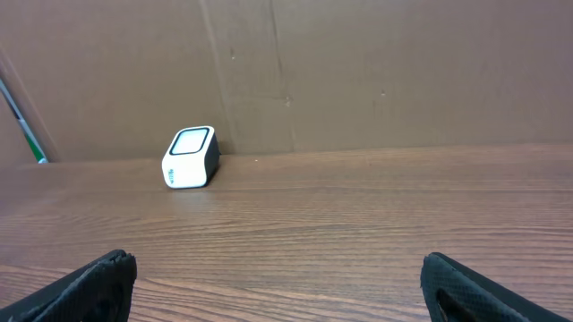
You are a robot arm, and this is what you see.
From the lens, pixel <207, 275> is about 35.8 centimeters away.
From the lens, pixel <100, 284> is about 7.3 centimeters away.
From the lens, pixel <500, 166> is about 48.2 centimeters away.
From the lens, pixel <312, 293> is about 31.0 centimeters away.
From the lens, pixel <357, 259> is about 34.4 centimeters away.
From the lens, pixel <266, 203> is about 48.9 centimeters away.
